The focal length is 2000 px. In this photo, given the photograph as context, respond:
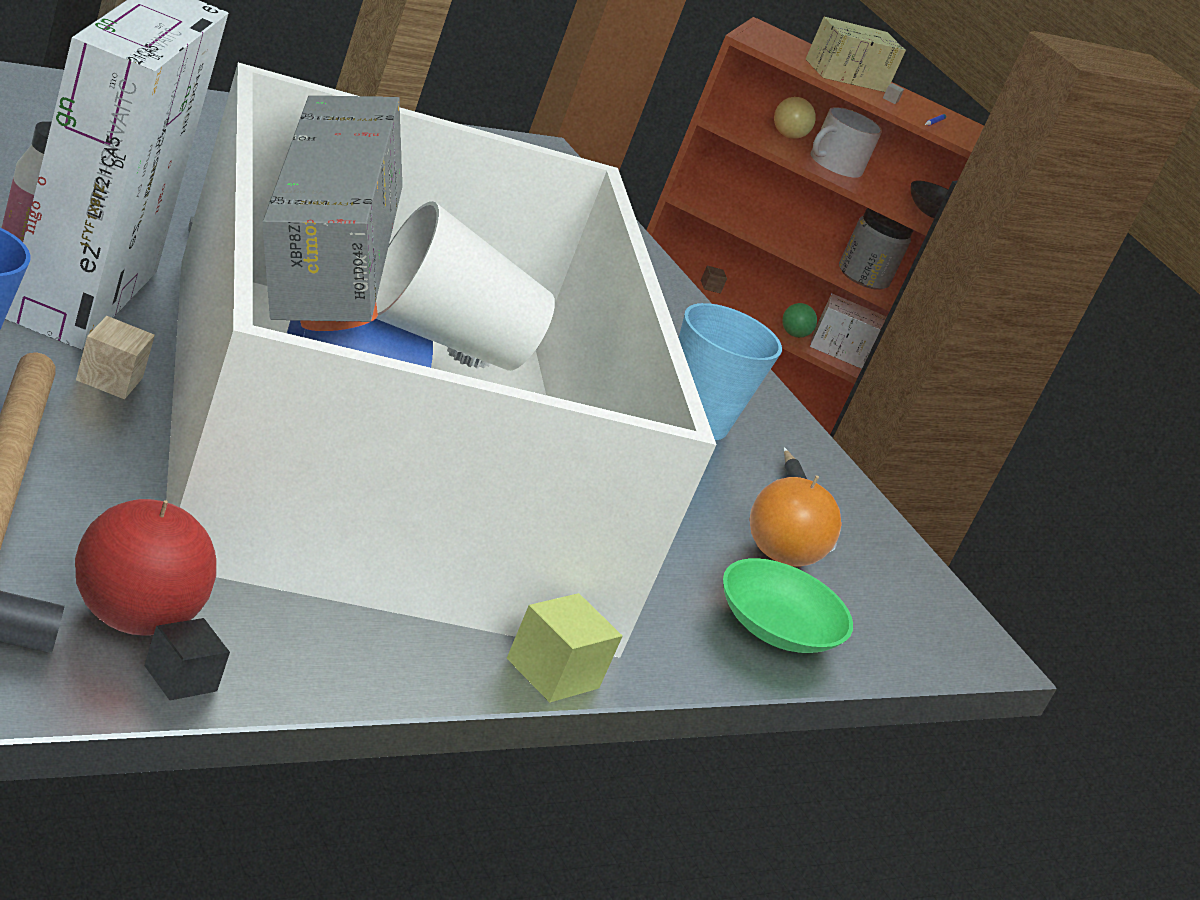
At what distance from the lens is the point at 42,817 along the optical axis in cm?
220.9

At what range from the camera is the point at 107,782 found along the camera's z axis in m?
2.29

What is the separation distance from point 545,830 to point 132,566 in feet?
4.76

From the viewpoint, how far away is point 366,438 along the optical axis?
46.73 inches

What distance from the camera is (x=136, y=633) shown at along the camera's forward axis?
1135 millimetres

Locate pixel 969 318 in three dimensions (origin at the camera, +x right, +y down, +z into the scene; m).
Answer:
(0.533, -0.190, 2.891)

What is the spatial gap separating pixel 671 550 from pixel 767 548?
0.07m

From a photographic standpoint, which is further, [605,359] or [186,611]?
[605,359]

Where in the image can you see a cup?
(724, 368)

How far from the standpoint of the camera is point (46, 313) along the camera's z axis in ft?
4.53

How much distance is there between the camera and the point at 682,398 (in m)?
1.27

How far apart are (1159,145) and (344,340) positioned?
5.921 feet

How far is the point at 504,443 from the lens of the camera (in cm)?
120.3

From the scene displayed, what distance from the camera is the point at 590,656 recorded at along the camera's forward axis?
1236 mm

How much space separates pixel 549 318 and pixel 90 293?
315mm

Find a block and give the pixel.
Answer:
(115, 357)

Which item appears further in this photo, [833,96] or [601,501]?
[833,96]

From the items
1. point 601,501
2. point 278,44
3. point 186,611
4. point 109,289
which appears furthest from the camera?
point 278,44

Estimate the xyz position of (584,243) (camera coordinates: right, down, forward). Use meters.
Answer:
(-0.012, -0.161, 1.559)
